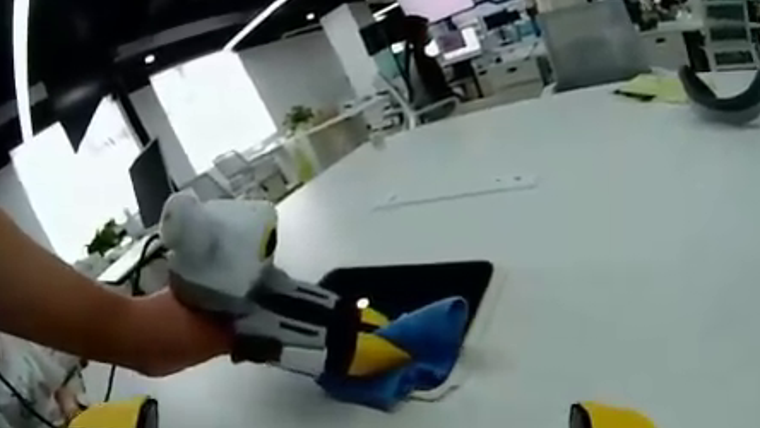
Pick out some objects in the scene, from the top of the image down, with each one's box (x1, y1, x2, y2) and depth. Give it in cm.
1. gray office chair: [537, 0, 650, 92], 106.6 cm
2. computer monitor: [440, 26, 481, 63], 252.7 cm
3. computer monitor: [435, 29, 466, 55], 261.9 cm
4. gray office chair: [377, 74, 459, 128], 209.3 cm
5. green potted plant: [284, 104, 317, 135], 438.6 cm
6. computer monitor: [130, 140, 173, 228], 92.6 cm
7. gray office chair: [214, 151, 260, 197], 398.3 cm
8. gray office chair: [185, 173, 233, 200], 339.0 cm
9. green potted plant: [87, 219, 127, 257], 245.9 cm
10. black tablet: [320, 260, 493, 330], 36.5 cm

